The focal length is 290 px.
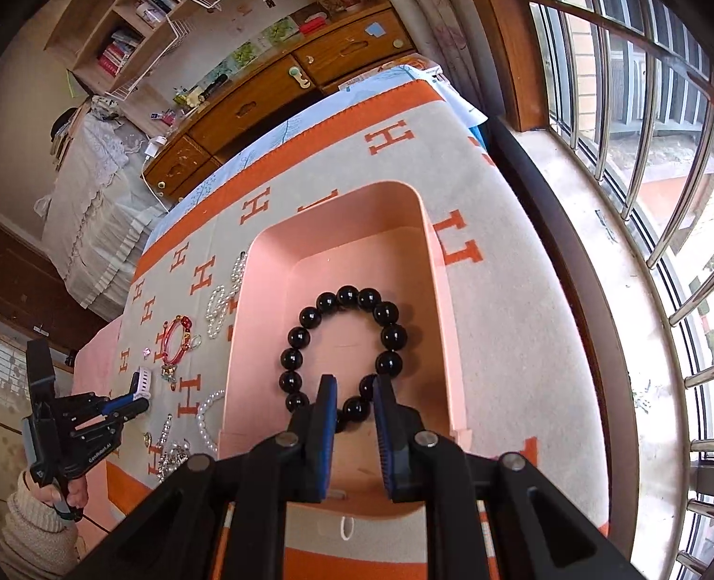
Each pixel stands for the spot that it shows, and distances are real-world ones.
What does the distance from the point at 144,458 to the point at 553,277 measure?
455 millimetres

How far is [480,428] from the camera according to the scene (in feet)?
0.410

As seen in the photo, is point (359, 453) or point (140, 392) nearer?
point (359, 453)

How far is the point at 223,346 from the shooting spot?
24.6cm

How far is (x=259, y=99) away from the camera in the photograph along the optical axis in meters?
0.785

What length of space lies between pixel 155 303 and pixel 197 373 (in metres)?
0.216

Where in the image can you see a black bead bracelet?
(386, 313)

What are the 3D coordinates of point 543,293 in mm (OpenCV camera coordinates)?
(104, 0, 138)

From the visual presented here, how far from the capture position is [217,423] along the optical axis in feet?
0.687

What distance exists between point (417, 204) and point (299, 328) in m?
0.110

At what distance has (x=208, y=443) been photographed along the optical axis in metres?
0.205

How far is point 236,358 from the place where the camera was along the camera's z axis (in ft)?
0.550

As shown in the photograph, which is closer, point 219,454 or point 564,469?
point 564,469

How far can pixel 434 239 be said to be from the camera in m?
0.155

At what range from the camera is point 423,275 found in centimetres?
17.6

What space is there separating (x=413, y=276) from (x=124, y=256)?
1674 mm

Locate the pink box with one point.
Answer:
(441, 265)

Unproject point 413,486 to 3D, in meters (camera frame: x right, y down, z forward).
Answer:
(0.015, 0.051, 0.063)

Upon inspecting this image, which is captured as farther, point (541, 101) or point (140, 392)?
point (541, 101)
